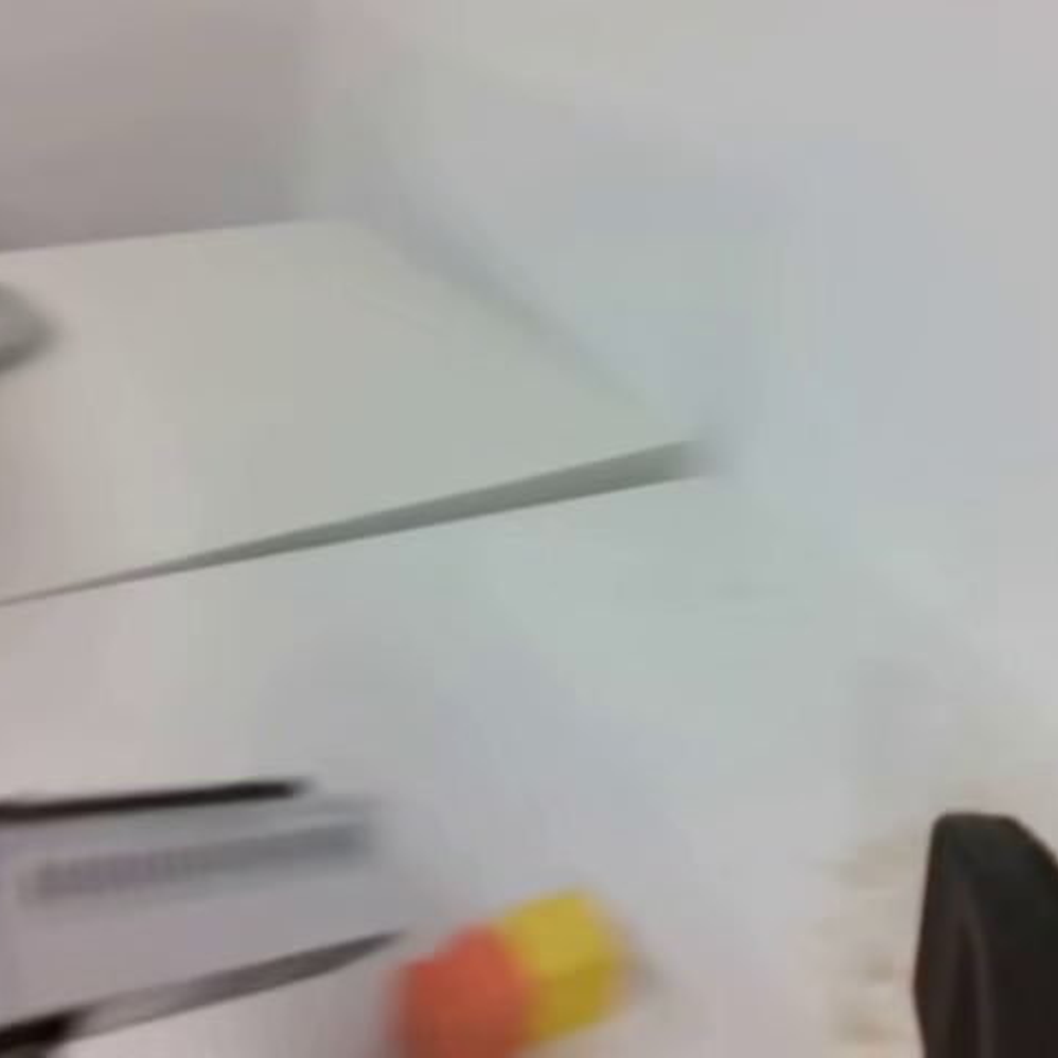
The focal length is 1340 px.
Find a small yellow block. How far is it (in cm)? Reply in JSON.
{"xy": [563, 942], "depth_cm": 47.7}
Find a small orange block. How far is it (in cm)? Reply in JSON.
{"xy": [466, 1001], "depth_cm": 45.4}
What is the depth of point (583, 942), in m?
0.479
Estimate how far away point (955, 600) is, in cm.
72.6
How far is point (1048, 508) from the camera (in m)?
0.660
